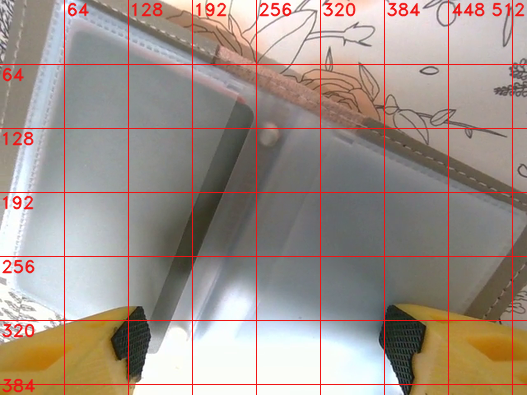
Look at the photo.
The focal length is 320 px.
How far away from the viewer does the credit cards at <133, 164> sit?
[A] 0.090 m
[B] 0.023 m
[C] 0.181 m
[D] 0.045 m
[A] 0.090 m

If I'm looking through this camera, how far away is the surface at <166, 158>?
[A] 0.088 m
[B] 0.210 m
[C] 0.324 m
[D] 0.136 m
[A] 0.088 m

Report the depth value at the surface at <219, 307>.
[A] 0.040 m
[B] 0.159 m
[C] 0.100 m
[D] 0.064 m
[C] 0.100 m

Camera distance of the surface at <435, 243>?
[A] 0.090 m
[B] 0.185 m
[A] 0.090 m

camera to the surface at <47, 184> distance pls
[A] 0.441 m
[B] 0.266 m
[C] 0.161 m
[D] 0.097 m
[D] 0.097 m

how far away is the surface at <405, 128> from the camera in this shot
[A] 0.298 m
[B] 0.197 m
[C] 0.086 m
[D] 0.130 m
[C] 0.086 m

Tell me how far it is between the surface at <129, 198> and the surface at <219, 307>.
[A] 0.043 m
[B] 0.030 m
[A] 0.043 m

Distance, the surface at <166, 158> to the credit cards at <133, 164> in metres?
0.011 m

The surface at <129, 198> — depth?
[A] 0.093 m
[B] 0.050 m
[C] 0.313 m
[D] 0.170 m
[A] 0.093 m

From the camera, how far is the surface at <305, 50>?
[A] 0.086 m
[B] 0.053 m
[A] 0.086 m

